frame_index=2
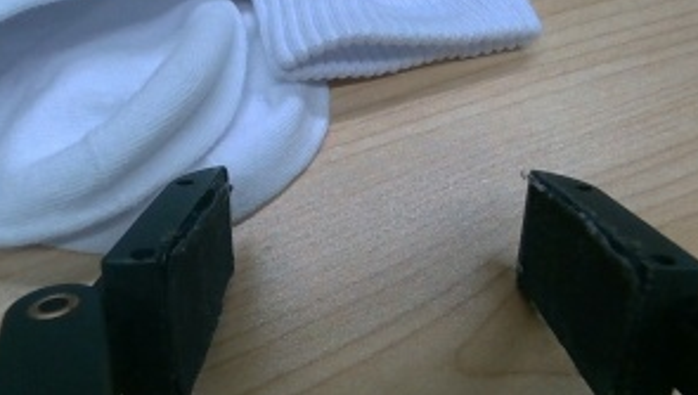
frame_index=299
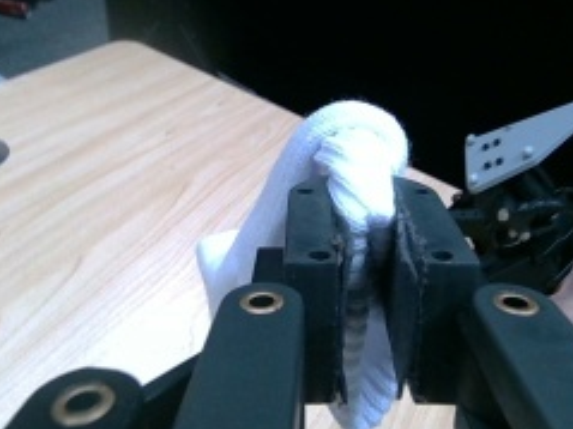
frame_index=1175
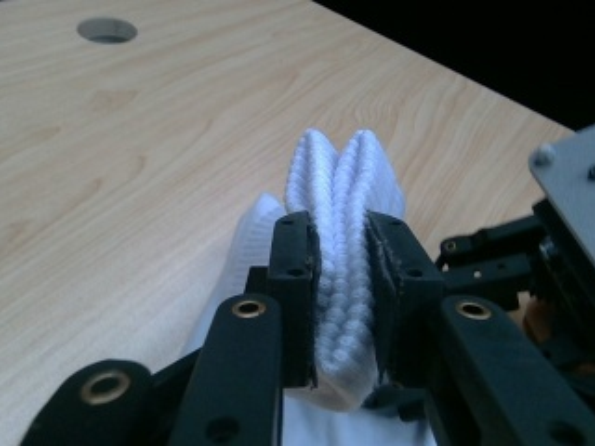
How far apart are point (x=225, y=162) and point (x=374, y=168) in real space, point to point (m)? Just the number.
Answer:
0.167
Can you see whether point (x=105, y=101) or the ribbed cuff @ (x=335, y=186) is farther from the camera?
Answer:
point (x=105, y=101)
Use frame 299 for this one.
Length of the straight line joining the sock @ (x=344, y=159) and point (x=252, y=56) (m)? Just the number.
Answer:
1.157
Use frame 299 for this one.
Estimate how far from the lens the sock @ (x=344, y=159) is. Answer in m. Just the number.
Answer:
0.111
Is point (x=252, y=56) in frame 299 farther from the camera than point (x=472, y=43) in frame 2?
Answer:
yes
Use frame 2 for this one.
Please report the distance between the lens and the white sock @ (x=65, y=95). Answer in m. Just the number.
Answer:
0.110
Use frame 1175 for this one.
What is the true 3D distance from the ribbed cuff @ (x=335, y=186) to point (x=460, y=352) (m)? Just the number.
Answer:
0.074
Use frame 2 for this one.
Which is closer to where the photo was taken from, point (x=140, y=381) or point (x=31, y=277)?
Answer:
point (x=140, y=381)
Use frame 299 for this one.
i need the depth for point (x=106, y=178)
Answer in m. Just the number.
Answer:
0.438
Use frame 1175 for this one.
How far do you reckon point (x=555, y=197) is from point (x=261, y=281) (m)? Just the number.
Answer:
0.095
